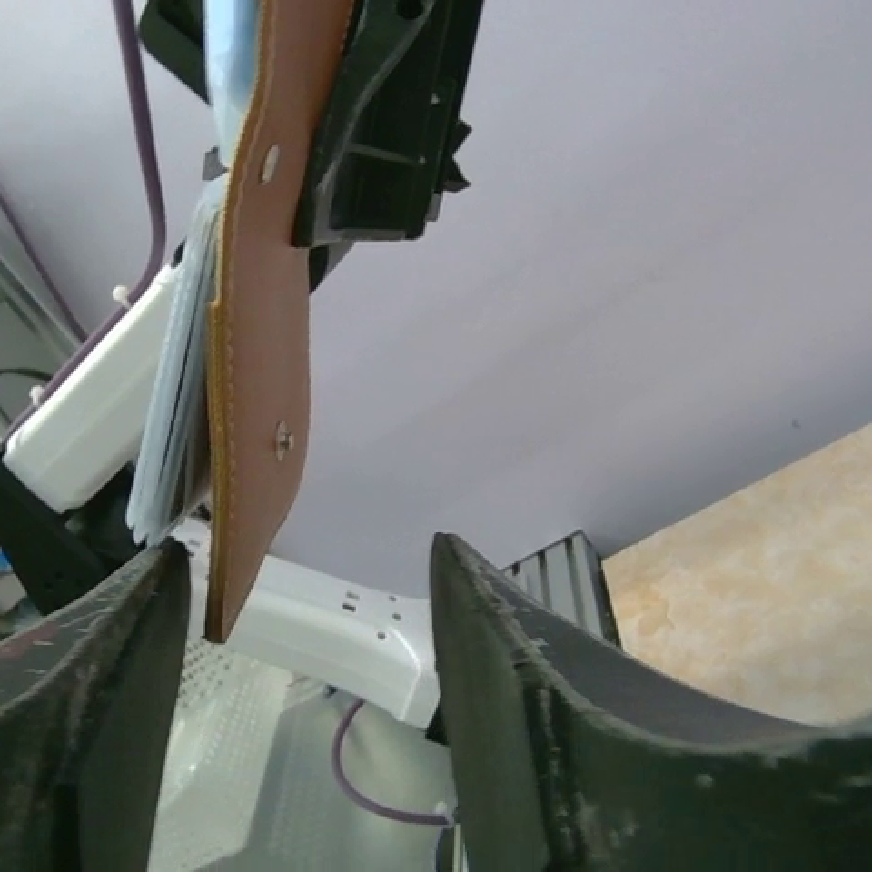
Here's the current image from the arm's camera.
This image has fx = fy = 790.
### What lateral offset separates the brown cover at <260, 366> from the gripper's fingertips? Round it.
1 centimeter to the left or so.

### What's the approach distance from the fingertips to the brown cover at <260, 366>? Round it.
Approx. 2 centimeters.

